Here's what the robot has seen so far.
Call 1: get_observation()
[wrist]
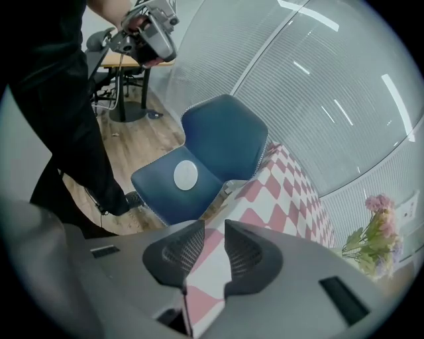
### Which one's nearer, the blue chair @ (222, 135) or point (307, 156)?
the blue chair @ (222, 135)

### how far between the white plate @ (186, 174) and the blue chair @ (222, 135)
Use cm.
28.0 centimeters

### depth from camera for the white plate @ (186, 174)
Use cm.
54.4 centimeters

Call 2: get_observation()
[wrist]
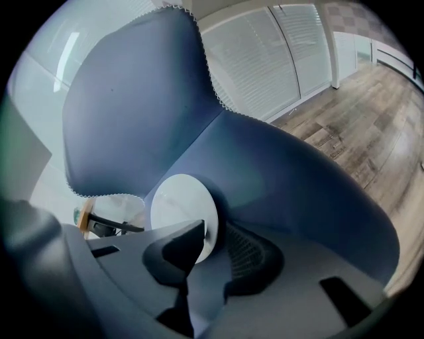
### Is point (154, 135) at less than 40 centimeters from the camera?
yes

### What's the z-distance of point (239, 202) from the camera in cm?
11.4 centimeters

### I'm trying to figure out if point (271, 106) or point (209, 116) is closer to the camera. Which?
point (209, 116)

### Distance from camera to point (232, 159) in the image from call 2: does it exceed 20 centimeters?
no

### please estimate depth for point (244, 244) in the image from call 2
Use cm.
6.7 centimeters

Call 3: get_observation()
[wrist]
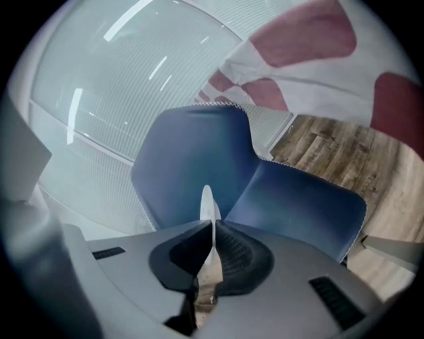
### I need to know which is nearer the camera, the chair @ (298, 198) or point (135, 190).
the chair @ (298, 198)

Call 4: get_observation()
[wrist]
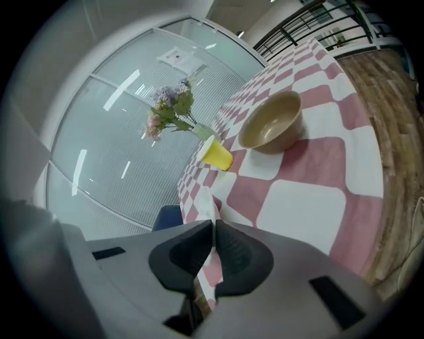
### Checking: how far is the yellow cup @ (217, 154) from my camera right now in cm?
23.6 centimeters

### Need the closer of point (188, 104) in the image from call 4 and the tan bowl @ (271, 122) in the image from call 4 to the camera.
the tan bowl @ (271, 122) in the image from call 4

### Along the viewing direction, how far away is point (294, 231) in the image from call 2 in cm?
7.8 centimeters

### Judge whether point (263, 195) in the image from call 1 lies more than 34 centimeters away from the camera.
no

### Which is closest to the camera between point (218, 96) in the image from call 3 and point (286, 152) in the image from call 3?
point (218, 96) in the image from call 3

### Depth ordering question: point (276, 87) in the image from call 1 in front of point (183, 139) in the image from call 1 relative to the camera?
yes

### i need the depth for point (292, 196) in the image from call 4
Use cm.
10.2 centimeters

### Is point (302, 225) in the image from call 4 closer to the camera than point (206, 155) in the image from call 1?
yes

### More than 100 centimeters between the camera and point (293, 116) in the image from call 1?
no

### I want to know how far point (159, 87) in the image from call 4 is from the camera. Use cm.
80.7 centimeters

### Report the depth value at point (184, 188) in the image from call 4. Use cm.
59.7 centimeters

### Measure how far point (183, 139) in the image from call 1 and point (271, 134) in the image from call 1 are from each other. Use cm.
106.0 centimeters

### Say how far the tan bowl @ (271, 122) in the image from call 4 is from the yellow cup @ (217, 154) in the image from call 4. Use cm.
13.9 centimeters

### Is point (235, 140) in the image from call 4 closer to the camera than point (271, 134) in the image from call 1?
yes

